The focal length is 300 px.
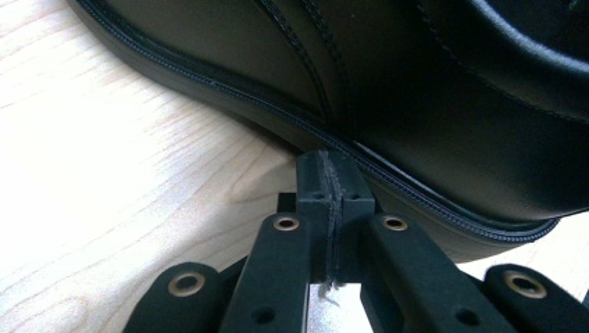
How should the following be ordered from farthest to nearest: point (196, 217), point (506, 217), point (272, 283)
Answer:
point (196, 217)
point (506, 217)
point (272, 283)

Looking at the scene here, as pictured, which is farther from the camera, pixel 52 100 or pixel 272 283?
pixel 52 100

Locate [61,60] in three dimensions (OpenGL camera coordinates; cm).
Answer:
(-9.5, 4.4, -12.2)

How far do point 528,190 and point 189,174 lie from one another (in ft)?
0.362

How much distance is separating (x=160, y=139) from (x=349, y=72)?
81mm

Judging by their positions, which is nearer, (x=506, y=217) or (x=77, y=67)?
(x=506, y=217)

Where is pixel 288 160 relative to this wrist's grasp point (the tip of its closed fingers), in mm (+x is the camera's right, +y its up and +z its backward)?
(-12, 10, -2)

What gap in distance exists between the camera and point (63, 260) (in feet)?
0.310

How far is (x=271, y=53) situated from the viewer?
0.083 m

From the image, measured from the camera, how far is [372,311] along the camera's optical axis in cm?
7.3

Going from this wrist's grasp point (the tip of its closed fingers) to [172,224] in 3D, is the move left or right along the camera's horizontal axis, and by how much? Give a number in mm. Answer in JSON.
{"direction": "left", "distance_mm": 53}

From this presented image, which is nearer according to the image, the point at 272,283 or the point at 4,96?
the point at 272,283

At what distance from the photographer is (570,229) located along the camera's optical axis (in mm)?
149

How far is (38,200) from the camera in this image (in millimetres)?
100

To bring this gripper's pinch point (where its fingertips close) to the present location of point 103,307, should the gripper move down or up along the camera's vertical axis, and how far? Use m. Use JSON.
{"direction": "down", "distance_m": 0.036}

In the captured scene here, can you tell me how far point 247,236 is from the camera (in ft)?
0.368

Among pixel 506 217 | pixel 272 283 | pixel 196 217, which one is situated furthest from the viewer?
pixel 196 217

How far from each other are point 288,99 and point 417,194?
48mm

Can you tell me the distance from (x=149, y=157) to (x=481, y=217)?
0.375 ft

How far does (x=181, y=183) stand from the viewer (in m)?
0.114

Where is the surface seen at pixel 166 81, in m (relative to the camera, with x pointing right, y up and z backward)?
(-0.053, 0.035, -0.124)

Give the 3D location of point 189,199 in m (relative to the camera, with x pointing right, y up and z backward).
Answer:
(-0.039, -0.012, -0.112)

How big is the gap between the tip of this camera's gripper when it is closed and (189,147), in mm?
54

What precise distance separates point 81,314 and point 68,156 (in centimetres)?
5.4

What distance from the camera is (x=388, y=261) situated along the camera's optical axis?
2.41 inches

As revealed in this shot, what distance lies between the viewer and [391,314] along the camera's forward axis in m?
0.068

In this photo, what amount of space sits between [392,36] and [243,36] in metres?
0.048
